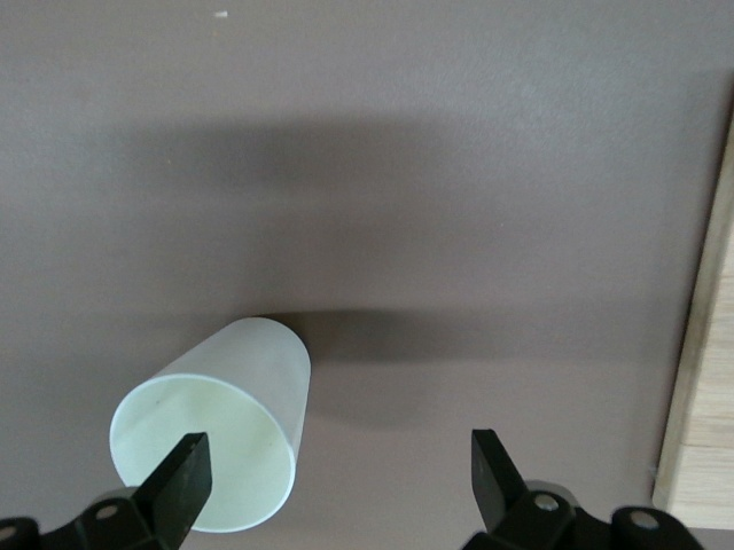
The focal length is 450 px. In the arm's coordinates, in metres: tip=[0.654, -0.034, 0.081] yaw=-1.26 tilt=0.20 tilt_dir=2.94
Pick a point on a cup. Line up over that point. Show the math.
Cup: pixel (237, 389)
Going straight down, the gripper lands at: (362, 343)
Offset right in the image ~ -0.038 m
Offset up in the image ~ 0.017 m (measured in the arm's xy plane; from this camera angle, the point appears below the landing spot)
Image right, in the arm's axes = (cos(yaw), sin(yaw)) = (cos(-1.26), sin(-1.26)) = (0.306, -0.952)
Image up, in the arm's axes = (-sin(yaw), cos(yaw)) = (0.952, 0.306)
Move = offset right * image right + offset up * image up = -0.038 * (0.306, -0.952) + 0.017 * (0.952, 0.306) = (0.005, 0.041) m
Goal = tip + move = (0.654, -0.034) + (0.005, 0.041) = (0.659, 0.007) m
Distance to move = sqrt(0.005**2 + 0.041**2) = 0.041 m
Already lined up (within 0.02 m)? 0.041 >= 0.02, so no
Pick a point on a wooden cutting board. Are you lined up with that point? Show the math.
Wooden cutting board: pixel (694, 487)
Going straight down, the gripper lands at: (362, 343)
Offset right in the image ~ 0.180 m
Offset up in the image ~ -0.075 m
Image right, in the arm's axes = (cos(yaw), sin(yaw)) = (cos(-1.26), sin(-1.26)) = (0.306, -0.952)
Image up, in the arm's axes = (-sin(yaw), cos(yaw)) = (0.952, 0.306)
Move = offset right * image right + offset up * image up = 0.180 * (0.306, -0.952) + (-0.075) * (0.952, 0.306) = (-0.016, -0.194) m
Goal = tip + move = (0.654, -0.034) + (-0.016, -0.194) = (0.638, -0.228) m
Distance to move = sqrt((-0.016)**2 + (-0.194)**2) = 0.195 m
Lined up (within 0.02 m)? 0.195 >= 0.02, so no
